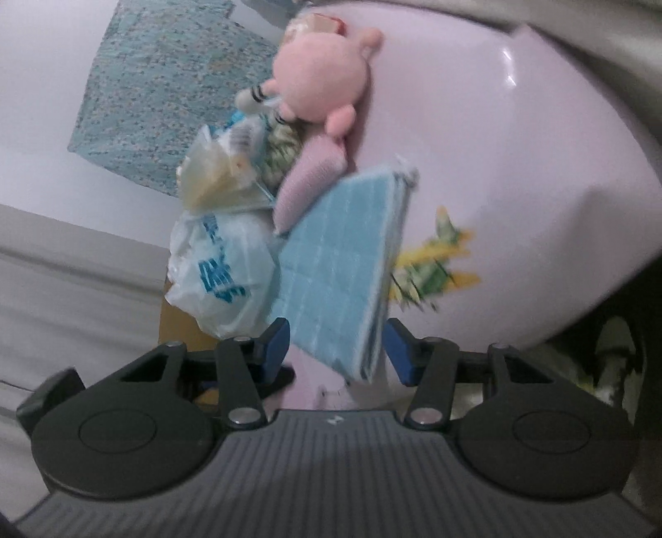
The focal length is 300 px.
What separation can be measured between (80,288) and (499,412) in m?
2.140

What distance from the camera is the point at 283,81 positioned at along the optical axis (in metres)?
0.247

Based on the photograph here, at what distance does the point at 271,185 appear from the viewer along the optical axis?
0.293m

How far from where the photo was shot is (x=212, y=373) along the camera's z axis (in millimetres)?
81

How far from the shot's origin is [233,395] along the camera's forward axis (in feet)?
0.207

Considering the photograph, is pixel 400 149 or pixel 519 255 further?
pixel 400 149

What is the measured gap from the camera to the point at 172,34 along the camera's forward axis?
133.4 cm

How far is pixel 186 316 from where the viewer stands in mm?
404

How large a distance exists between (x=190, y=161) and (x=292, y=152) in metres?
0.112

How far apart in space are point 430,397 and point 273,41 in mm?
2058

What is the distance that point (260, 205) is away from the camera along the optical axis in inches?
11.48

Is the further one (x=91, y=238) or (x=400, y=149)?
(x=91, y=238)

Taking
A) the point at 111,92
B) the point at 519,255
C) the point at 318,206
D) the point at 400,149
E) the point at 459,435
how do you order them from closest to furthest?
the point at 459,435
the point at 519,255
the point at 400,149
the point at 318,206
the point at 111,92

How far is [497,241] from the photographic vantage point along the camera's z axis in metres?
0.138

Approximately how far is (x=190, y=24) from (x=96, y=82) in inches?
29.97

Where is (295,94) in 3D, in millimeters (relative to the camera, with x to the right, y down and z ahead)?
(-33, -144, 241)

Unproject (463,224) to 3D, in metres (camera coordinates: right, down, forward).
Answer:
(0.067, -0.018, 0.149)

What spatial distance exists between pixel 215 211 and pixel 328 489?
0.301m

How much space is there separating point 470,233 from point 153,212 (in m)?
2.213

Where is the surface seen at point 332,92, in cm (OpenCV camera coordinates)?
(-0.2, -14.1, 23.5)

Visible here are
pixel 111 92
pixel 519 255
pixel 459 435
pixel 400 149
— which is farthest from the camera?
pixel 111 92

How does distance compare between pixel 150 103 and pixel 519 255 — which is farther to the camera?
pixel 150 103

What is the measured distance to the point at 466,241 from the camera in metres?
0.148
